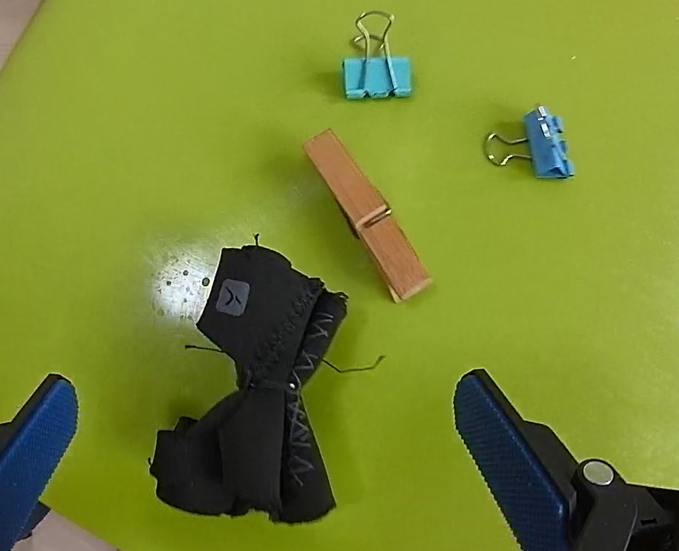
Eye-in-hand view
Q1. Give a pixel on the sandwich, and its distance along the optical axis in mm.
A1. Sandwich not found.

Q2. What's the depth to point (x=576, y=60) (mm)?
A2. 168mm.

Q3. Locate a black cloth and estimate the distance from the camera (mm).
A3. (x=254, y=385), 115mm

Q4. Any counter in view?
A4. Yes.

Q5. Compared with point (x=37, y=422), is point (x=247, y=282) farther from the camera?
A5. Yes.

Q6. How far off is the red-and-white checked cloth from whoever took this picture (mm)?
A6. Can't see any red-and-white checked cloth.

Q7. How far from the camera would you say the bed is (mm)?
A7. Not in frame.

